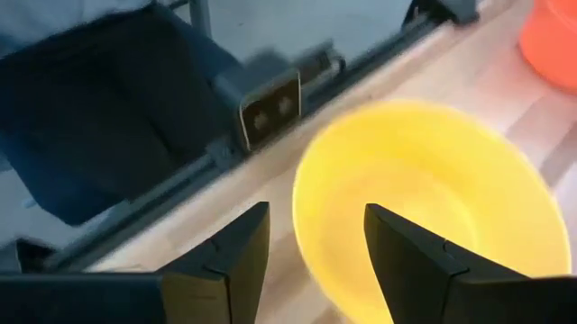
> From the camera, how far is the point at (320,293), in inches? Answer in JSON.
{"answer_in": 6.1}
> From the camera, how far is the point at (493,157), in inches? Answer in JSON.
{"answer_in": 6.2}
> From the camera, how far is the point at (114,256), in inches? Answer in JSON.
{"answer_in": 6.6}
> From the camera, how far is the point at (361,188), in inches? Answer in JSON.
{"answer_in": 7.0}
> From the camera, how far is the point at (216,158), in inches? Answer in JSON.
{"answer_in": 7.8}
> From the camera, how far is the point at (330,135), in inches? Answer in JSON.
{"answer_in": 5.9}
